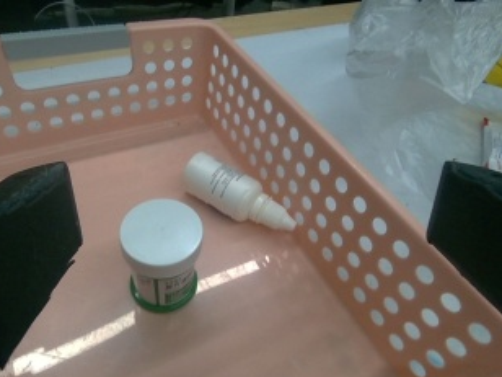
- Would the white jar be on the right or left hand side of a person looking over the camera's shoulder?
- left
- Suppose the image is cut down the middle and the two halves trade places. Would the part of the pink perforated basket at <380, 245> then sit in the left-hand half?
- yes
- If this photo were flipped left to right, which half would the white jar appear in, left or right?
- right
